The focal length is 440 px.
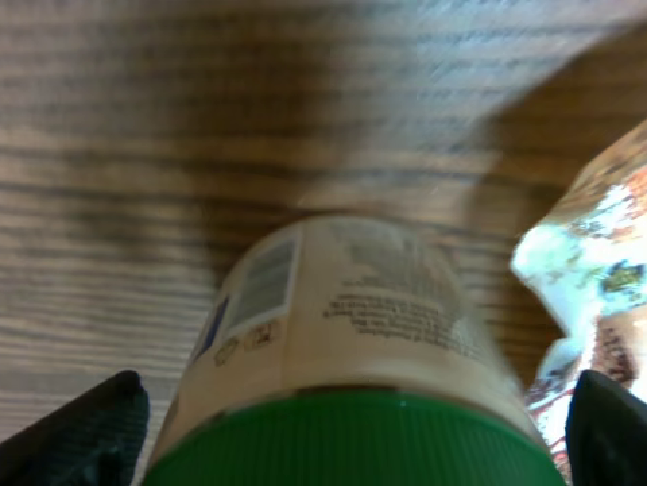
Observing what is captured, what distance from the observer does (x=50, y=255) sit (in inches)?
4.64

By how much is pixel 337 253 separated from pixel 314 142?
29mm

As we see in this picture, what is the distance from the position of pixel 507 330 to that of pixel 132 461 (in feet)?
0.33

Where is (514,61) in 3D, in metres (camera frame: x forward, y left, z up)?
(0.095, -0.042, 0.040)

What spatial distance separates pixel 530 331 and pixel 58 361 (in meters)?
0.14

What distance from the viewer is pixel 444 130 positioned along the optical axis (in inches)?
4.01

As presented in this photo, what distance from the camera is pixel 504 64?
0.10 meters

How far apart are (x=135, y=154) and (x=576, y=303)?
105mm

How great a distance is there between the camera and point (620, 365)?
0.09 metres

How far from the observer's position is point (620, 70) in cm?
9.6

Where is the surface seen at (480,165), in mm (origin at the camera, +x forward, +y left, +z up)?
(105, -38, 19)

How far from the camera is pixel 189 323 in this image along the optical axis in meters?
0.13

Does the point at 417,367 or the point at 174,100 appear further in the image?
the point at 174,100

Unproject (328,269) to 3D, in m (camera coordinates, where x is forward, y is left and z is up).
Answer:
(0.086, -0.001, -0.005)

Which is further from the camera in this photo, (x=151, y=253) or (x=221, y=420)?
(x=151, y=253)

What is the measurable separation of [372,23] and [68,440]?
0.10m

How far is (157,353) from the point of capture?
0.428ft

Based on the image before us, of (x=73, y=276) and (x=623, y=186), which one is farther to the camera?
(x=73, y=276)

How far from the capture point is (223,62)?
0.318 ft

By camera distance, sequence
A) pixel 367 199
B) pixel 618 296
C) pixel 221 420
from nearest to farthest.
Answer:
pixel 221 420 → pixel 618 296 → pixel 367 199

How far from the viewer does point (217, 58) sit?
0.10 meters

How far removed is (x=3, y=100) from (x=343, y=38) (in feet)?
0.26

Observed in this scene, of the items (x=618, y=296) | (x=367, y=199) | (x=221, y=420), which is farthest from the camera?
(x=367, y=199)
